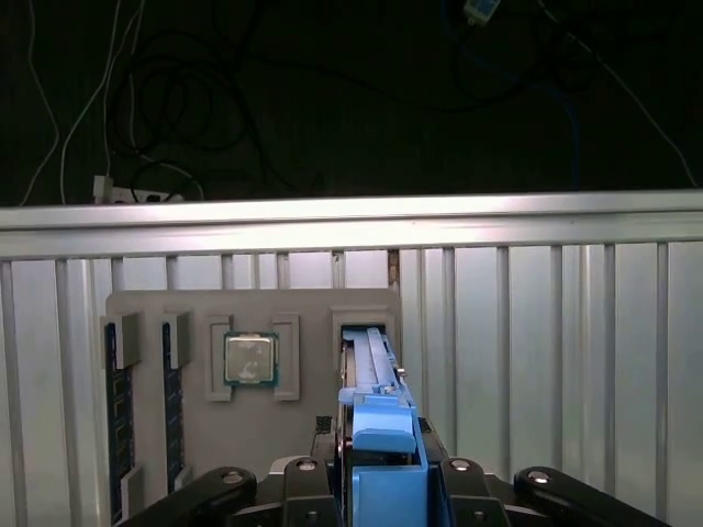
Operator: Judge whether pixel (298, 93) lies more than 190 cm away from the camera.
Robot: no
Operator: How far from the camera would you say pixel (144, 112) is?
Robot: 112.8 cm
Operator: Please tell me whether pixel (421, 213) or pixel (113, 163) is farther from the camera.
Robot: pixel (113, 163)
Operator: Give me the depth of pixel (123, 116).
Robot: 113.0 cm
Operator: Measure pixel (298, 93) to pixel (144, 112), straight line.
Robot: 40.7 cm
